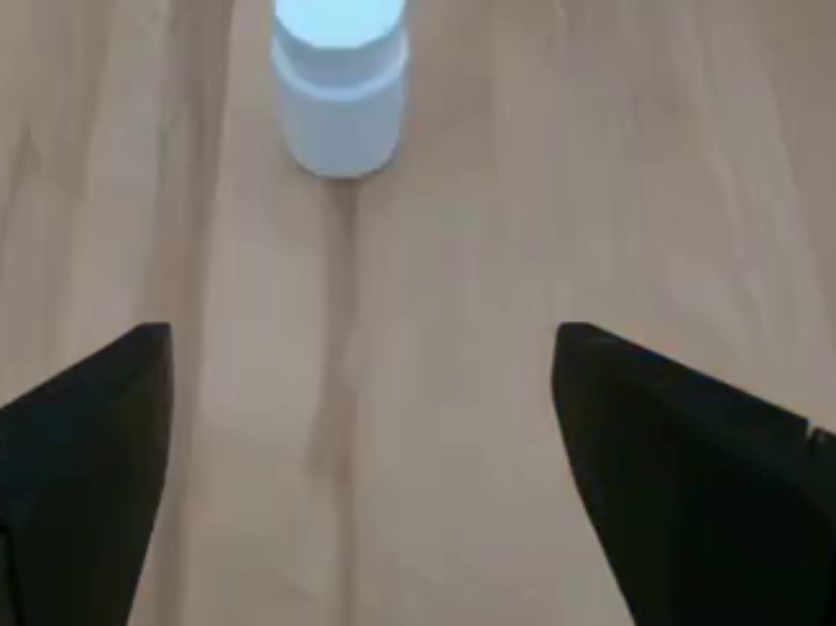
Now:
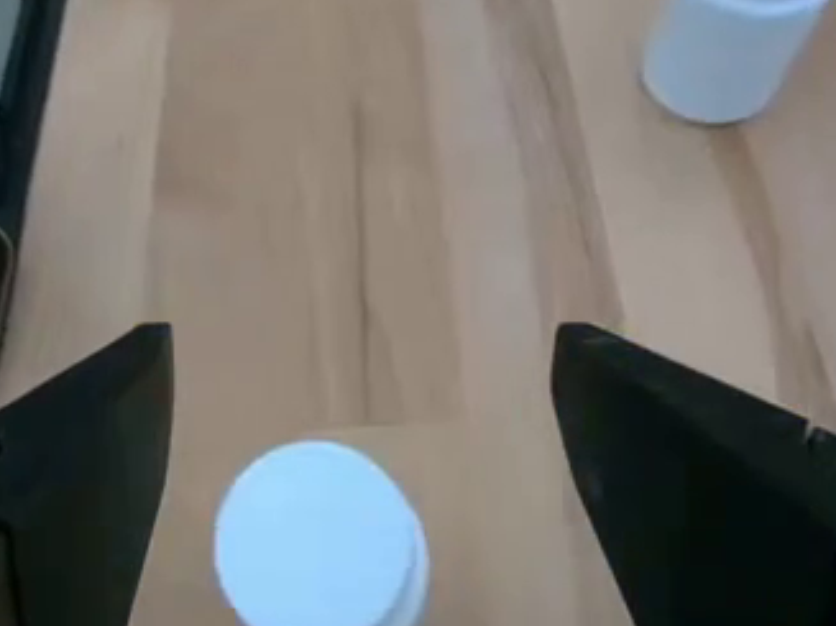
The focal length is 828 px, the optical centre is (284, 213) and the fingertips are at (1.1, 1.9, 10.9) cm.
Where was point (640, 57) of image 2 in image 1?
[281, 111]
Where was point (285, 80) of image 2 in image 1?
out of view
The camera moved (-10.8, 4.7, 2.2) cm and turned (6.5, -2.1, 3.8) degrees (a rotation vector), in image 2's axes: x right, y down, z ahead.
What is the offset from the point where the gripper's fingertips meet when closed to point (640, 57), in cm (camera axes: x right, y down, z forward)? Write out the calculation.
Match in image 1: (281, 111)
Lens distortion: small
Corrected for the turn = (281, 111) rotated by (-6.5, 2.1, -3.8) degrees = (308, 205)
Parallax in x = 308 − 640 = -332 px
Pixels from centre = 308 − 284 = 24 px
Depth = (focal length × move right − pixels from centre × move ahead) ÷ parallax = (828 × (-10.8) − 24 × 2.2) ÷ (-332) = (-8942.4 − 52.8) ÷ (-332) = -8995.2 ÷ (-332) = 27.1 cm
Right of the camera = (x − centre x) × depth ÷ focal length = (640 − 284) × 27.1 ÷ 828 = 11.7 cm
Down from the camera = (y − centre y) × depth ÷ focal length = (57 − 213) × 27.1 ÷ 828 = -5.1 cm
From the fingertips = (right, down, depth) − fingertips = (11.7, -5.1, 27.1) − (1.1, 1.9, 10.9) = (10.6, -7.0, 16.2) cm
Between the fingers? no
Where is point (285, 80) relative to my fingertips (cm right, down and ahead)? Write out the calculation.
Match in image 1: out of view, so can't triangulate
Depth ≈ 29.5 cm
Right of the camera = (x − centre x) × depth ÷ focal length = (285 − 284) × 29.5 ÷ 828 = 0.0 cm
Down from the camera = (y − centre y) × depth ÷ focal length = (80 − 213) × 29.5 ÷ 828 = -4.7 cm
From the fingertips = (right, down, depth) − fingertips = (0.0, -4.7, 29.5) − (1.1, 1.9, 10.9) = (-1.1, -6.6, 18.6) cm
Between the fingers? no
